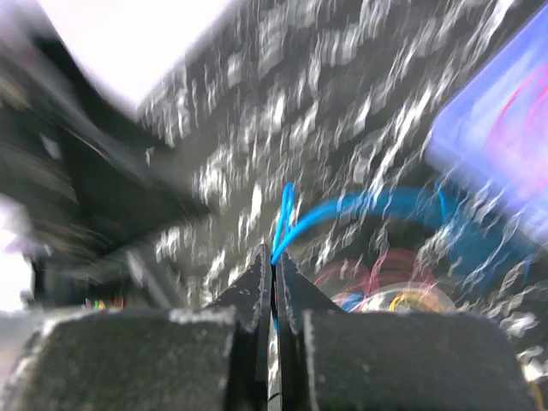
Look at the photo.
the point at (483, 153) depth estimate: 40 centimeters.
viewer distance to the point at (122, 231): 18 centimeters.
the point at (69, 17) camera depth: 52 centimeters.
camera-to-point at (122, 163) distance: 16 centimeters.
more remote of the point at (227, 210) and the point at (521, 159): The point at (227, 210).
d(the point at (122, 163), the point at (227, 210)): 35 centimeters.
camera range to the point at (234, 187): 52 centimeters.
